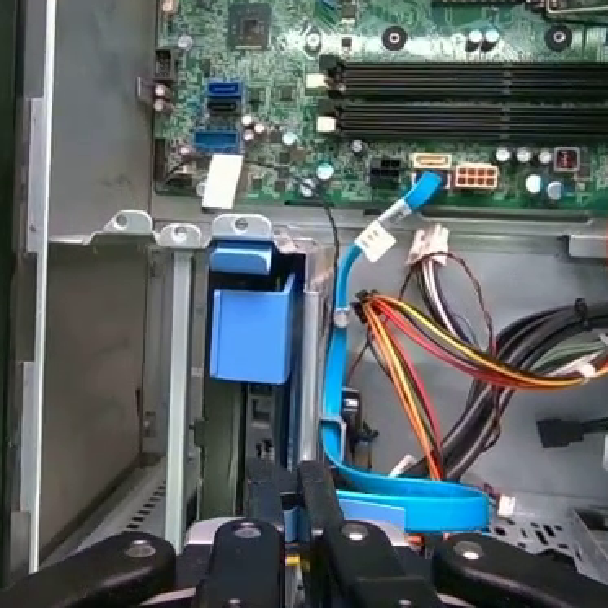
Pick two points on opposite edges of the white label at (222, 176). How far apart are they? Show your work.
Physical span ≈ 2.3 cm
Edges: (217, 207), (227, 155)
Span in the image = √((227 - 217)² + (207 - 155)²) = 53 px
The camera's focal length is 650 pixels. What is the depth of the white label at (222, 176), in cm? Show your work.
Distance from the camera = focal length · physical span / span in the image = 650 · 2.3 / 53 = 28.2 cm
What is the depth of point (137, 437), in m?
0.335
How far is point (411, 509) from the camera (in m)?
0.165
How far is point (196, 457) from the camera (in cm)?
19.8
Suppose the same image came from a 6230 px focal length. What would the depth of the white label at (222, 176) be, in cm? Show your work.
Distance from the camera = focal length · physical span / span in the image = 6230 · 2.3 / 53 = 270.4 cm
